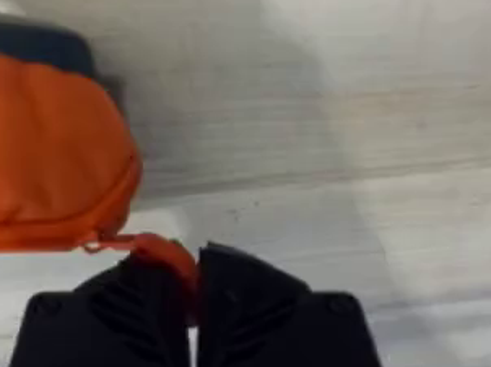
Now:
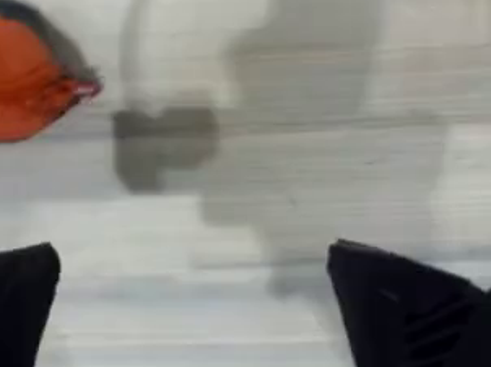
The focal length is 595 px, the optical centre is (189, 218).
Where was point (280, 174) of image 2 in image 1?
[374, 221]
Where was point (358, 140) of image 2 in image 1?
[468, 180]
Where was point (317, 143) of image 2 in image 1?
[422, 186]
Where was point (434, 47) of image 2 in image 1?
out of view
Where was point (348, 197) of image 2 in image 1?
[444, 239]
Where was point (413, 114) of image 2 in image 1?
out of view
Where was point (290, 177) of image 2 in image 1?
[384, 224]
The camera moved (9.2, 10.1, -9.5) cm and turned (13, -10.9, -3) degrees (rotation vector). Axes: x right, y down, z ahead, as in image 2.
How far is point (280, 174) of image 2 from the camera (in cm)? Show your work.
Match in image 1: (374, 221)
Lens distortion: small
With the camera's turn undone = (374, 221) rotated by (-13, 10.9, 3) degrees = (512, 379)
Shift in x = 512 - 280 = 232 px
Pixels from centre = 512 - 189 = 323 px
Depth = (focal length * move right - pixels from centre * move ahead) / shift = (595 * 9.2 - 323 * (-9.5)) / 232 = (5474 - (-3068.5)) / 232 = 8542.5 / 232 = 36.8 cm
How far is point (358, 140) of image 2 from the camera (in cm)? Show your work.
Match in image 1: (468, 180)
Lens distortion: small
With the camera's turn undone = (468, 180) rotated by (-13, 10.9, 3) degrees = (626, 340)
Shift in x = 626 - 358 = 268 px
Pixels from centre = 626 - 189 = 437 px
Depth = (focal length * move right - pixels from centre * move ahead) / shift = (595 * 9.2 - 437 * (-9.5)) / 268 = (5474 - (-4151.5)) / 268 = 9625.5 / 268 = 35.9 cm
